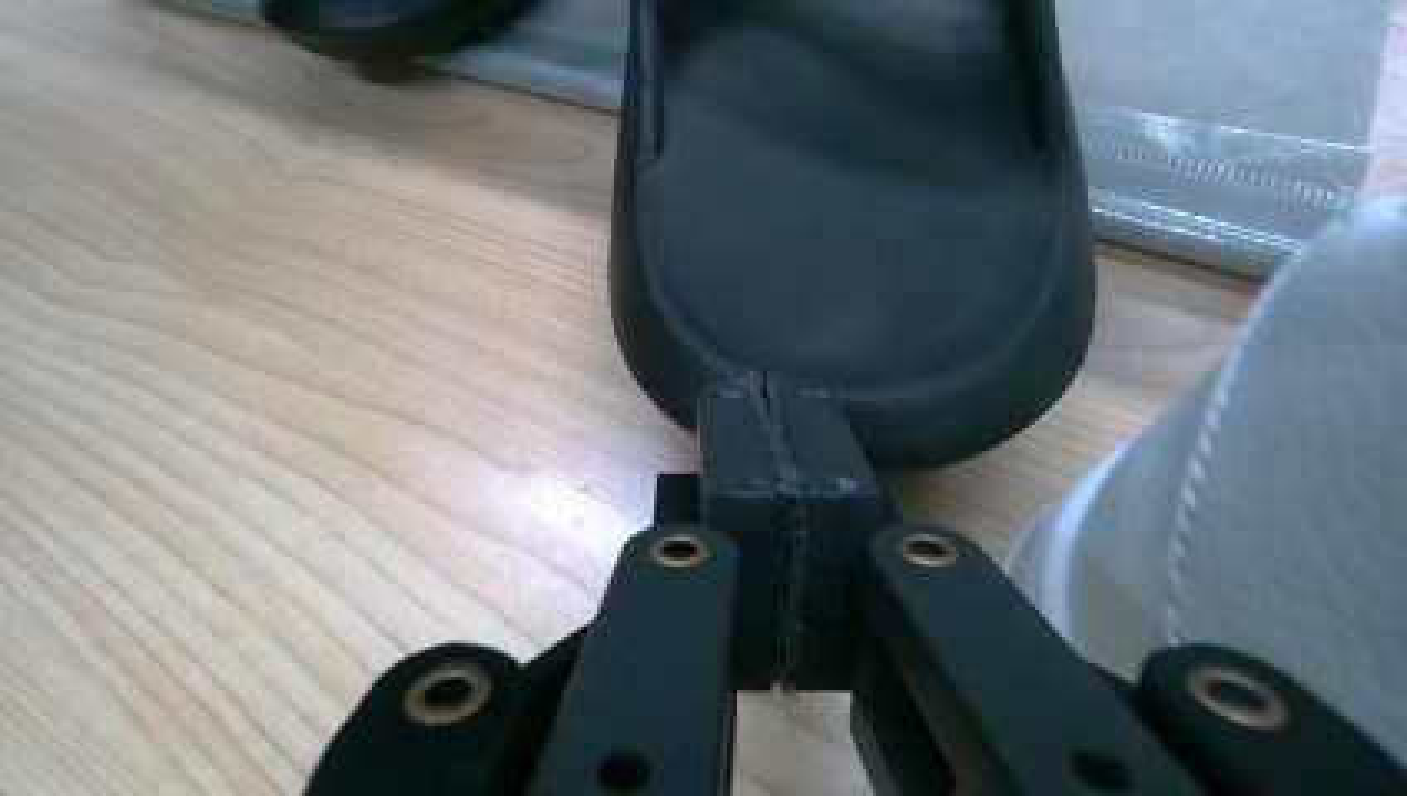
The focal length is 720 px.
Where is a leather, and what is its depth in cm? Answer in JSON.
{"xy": [1232, 542], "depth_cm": 5.9}
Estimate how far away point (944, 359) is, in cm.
10.0
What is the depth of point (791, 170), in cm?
14.0
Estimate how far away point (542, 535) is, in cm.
15.0
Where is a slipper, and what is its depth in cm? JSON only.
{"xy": [851, 247], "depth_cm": 12.4}
